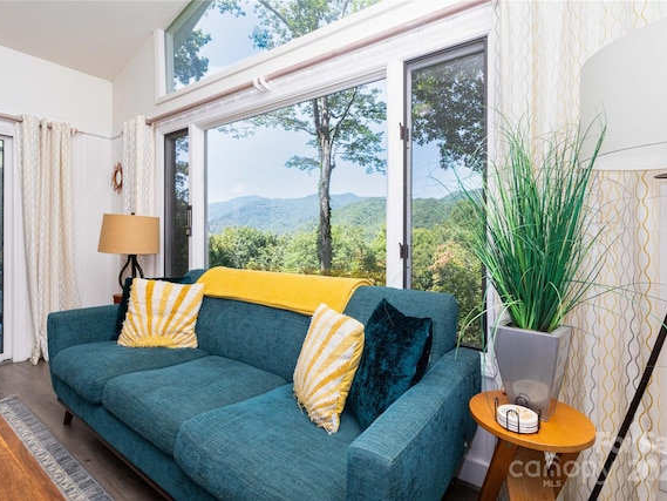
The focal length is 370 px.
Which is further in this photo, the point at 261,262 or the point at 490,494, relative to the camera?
the point at 261,262

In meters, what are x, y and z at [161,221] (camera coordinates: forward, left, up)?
(3.54, 1.62, 0.28)

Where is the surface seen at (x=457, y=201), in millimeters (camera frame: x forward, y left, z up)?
(1767, -597, 236)

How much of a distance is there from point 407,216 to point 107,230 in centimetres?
243

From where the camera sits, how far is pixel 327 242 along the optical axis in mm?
2447

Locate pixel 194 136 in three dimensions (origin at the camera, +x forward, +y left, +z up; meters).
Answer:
(3.21, 1.19, 0.97)

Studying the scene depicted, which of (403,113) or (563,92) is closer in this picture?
(563,92)

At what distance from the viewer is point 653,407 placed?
125cm

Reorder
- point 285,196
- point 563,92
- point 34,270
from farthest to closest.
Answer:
point 34,270 → point 285,196 → point 563,92

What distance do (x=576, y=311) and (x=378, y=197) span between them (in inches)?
46.3

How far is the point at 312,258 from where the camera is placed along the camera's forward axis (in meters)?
2.52

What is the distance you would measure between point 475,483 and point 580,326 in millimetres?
927

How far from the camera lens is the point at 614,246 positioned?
131 centimetres

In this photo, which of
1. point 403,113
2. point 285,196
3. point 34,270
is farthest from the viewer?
point 34,270

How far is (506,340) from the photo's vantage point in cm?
113

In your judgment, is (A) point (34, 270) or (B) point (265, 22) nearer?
(B) point (265, 22)

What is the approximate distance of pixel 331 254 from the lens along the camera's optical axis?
2.43 meters

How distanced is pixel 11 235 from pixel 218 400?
320 cm

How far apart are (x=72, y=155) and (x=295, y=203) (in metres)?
2.62

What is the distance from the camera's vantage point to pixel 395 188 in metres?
2.03

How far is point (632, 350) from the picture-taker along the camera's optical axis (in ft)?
4.26

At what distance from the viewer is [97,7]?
3079 mm

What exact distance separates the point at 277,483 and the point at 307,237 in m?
1.69
